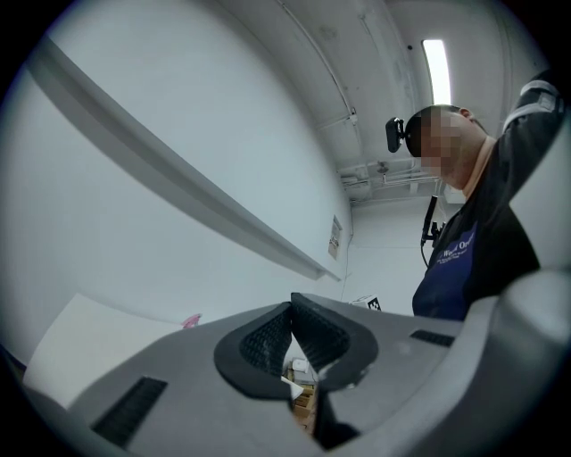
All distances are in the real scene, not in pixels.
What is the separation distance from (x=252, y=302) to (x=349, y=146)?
2213mm

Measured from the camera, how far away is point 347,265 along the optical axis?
220.8 centimetres

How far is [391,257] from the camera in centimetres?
186.4

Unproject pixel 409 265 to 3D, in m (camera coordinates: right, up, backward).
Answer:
(1.863, -0.592, -1.638)

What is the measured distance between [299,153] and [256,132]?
20.09 inches

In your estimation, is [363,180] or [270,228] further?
[363,180]

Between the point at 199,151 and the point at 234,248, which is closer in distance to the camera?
the point at 199,151

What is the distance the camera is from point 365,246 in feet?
7.247

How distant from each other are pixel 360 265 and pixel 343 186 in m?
1.458

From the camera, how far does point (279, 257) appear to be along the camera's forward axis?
114.6 centimetres

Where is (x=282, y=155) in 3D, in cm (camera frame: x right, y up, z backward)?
(-5.1, 54.9, -95.4)

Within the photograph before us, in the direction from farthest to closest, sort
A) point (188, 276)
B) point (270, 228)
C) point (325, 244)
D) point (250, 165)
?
point (325, 244) → point (270, 228) → point (250, 165) → point (188, 276)

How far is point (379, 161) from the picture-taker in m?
1.613

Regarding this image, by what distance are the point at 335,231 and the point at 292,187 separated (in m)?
1.221

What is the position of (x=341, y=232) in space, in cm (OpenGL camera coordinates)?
(85.3, -8.2, -211.6)

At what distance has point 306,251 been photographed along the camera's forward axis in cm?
117.3

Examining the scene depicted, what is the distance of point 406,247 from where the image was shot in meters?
1.787

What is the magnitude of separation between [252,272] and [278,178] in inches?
27.38

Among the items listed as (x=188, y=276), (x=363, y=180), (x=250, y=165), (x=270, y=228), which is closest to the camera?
(x=188, y=276)

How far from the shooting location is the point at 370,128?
59.02 inches

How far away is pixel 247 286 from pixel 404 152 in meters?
2.702

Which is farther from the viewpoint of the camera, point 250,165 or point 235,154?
point 250,165

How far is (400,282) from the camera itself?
62.98 inches
